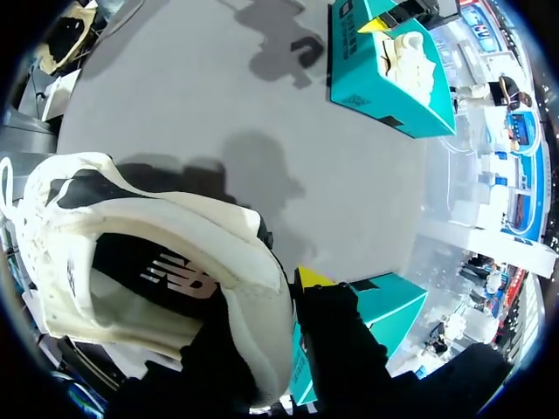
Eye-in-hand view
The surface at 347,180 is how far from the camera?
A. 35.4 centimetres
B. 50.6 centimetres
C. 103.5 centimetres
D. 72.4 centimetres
A. 35.4 centimetres

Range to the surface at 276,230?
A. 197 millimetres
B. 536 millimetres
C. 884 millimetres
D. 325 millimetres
D. 325 millimetres

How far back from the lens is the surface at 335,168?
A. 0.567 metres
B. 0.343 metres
B. 0.343 metres

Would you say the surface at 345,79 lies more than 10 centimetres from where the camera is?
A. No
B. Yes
B. Yes

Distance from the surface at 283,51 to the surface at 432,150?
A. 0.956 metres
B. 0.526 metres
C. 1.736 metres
B. 0.526 metres

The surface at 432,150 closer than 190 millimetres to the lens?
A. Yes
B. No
B. No

